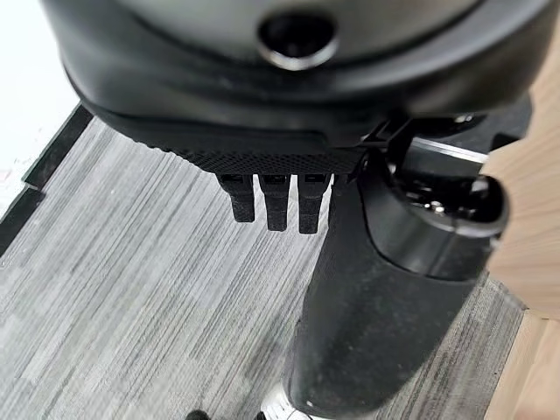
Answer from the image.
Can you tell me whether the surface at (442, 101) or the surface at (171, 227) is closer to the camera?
surface at (442, 101)
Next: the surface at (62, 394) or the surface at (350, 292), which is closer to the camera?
surface at (350, 292)
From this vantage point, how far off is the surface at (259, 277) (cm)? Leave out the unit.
59.1
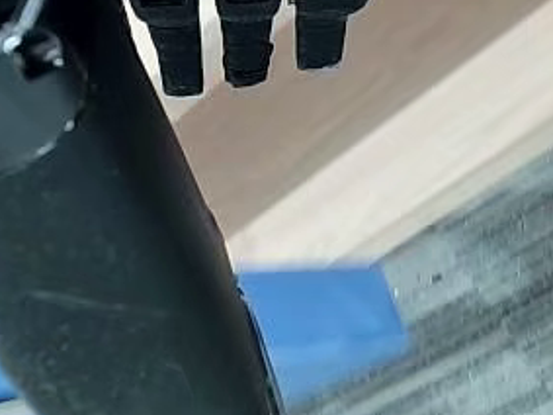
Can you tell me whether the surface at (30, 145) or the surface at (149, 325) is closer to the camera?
surface at (30, 145)
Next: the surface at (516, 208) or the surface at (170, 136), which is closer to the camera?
surface at (170, 136)
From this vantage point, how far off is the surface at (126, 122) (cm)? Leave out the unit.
7.8
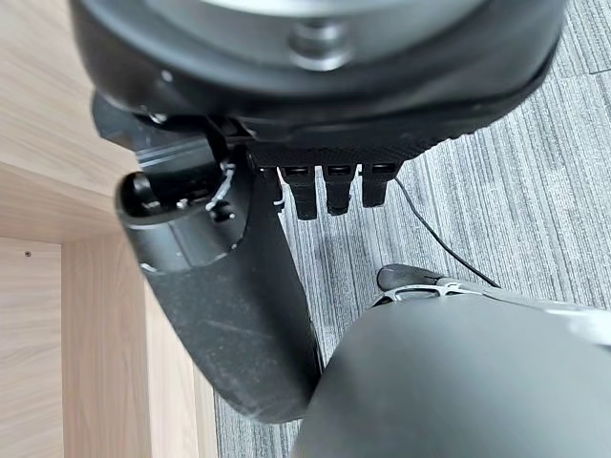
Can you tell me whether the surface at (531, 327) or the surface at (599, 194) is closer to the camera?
surface at (531, 327)
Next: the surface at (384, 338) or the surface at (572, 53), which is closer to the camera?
surface at (384, 338)
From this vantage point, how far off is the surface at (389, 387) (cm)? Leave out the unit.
9.3
